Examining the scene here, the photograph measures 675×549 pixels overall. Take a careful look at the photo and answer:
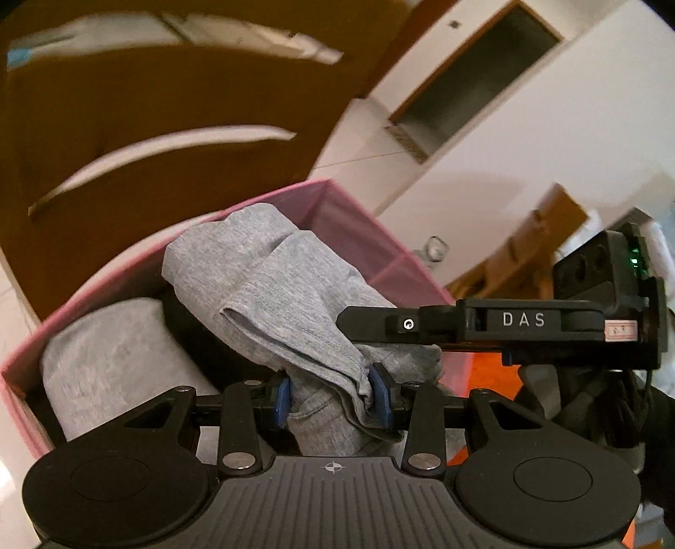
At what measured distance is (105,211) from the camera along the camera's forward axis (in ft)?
0.711

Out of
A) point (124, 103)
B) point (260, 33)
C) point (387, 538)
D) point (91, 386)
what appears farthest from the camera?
point (260, 33)

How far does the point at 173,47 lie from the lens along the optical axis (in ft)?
0.544

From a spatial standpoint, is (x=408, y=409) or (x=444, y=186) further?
(x=444, y=186)

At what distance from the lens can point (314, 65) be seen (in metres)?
0.277

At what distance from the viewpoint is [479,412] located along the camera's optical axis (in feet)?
0.258

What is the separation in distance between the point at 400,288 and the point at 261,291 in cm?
31.6

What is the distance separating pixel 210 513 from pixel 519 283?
2.456ft

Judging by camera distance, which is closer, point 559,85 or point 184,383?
point 184,383

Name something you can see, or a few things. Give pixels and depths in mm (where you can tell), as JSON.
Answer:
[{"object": "pink fabric bin", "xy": [346, 211], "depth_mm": 407}, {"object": "brown wooden chair", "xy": [169, 127], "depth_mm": 225}, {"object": "folded grey garment", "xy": [274, 287]}]

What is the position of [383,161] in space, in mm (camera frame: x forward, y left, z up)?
(2203, -373, 991)

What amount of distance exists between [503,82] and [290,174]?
352.6 cm

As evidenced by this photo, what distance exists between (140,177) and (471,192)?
1.097m

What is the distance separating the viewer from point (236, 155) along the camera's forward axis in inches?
12.13

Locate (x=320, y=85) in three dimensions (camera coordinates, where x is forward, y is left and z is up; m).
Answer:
(0.304, 0.014, 0.239)

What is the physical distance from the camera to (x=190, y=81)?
0.677ft

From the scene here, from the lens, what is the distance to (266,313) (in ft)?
0.416

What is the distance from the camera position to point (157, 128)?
0.711 feet
